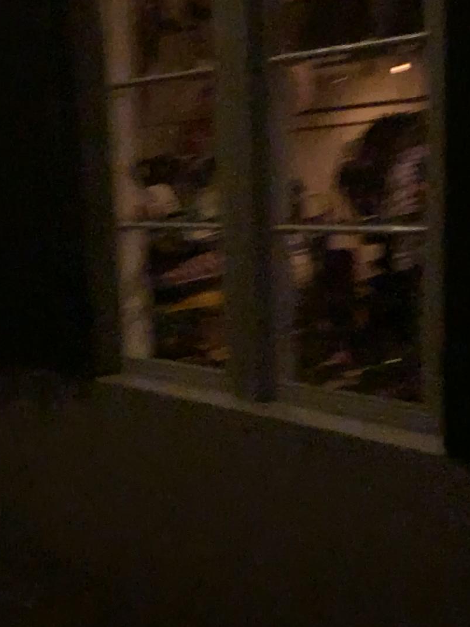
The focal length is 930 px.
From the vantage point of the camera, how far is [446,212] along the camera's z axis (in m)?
2.20

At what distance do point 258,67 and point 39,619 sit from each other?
1.96 m

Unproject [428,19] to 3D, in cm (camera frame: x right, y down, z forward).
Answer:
(47, -71, 228)

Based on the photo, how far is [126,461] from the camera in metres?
3.24

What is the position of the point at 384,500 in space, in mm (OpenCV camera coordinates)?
(398, 498, 2497)

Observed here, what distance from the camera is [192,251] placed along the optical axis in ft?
11.2

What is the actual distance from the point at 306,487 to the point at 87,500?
1082mm

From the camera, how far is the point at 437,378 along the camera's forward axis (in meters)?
2.28

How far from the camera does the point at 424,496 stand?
2404 millimetres

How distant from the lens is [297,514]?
2.72 m

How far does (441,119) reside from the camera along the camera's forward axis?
7.15 ft

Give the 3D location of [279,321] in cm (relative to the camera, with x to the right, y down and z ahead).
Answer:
(13, 2, 277)

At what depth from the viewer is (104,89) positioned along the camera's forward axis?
314cm

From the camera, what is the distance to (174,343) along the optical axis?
3.47 metres
